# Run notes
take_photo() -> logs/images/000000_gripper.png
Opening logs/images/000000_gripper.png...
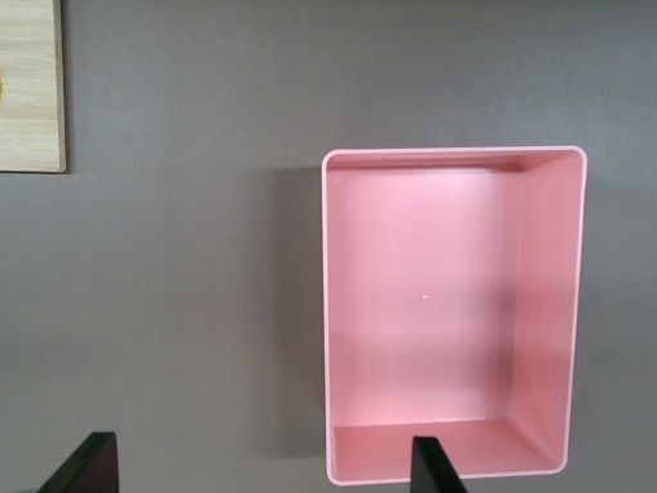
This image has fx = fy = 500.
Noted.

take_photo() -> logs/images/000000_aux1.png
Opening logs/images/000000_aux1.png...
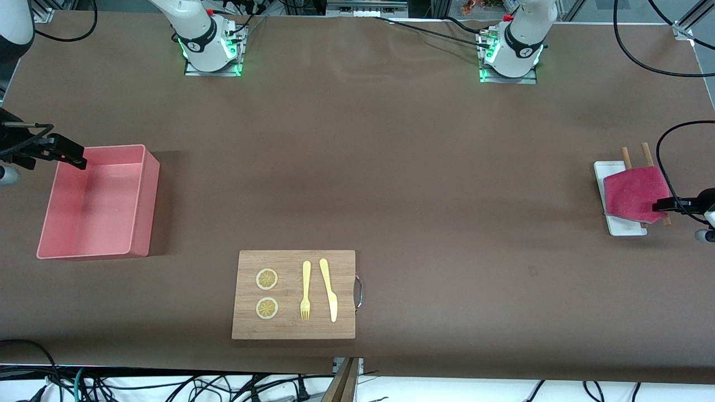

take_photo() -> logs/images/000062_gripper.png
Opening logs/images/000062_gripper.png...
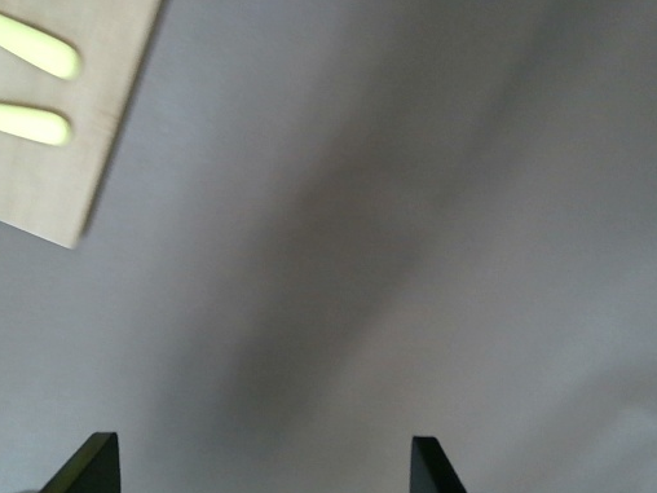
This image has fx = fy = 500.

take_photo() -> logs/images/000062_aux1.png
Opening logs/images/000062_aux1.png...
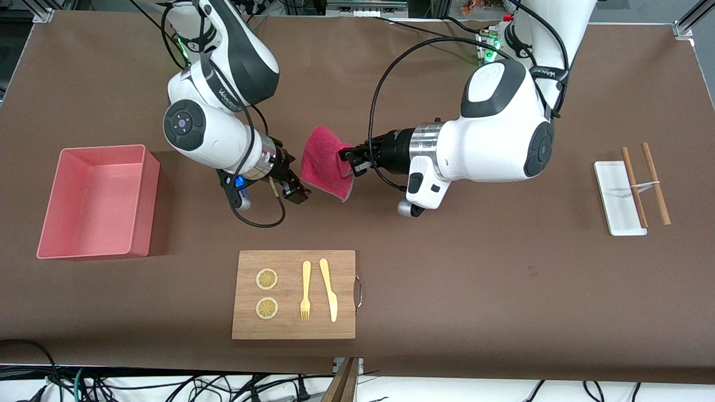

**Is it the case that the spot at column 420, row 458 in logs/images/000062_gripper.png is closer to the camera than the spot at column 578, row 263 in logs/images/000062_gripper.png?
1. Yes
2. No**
1.

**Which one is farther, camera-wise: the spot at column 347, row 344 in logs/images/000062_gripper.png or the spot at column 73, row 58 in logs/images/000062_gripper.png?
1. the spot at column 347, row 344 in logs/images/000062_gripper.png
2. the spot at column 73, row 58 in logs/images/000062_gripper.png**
1.

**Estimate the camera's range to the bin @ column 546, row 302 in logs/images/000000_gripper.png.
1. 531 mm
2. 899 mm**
1.

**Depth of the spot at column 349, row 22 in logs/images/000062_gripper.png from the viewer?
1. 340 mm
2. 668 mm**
1.

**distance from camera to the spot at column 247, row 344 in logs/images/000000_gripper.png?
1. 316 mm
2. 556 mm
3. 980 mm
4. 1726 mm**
2.

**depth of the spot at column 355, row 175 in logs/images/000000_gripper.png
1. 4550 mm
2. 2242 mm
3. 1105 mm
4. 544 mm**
4.

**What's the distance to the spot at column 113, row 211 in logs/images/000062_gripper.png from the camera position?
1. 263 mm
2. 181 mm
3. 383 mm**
3.

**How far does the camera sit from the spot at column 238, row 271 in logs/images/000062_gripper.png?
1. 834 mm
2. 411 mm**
2.

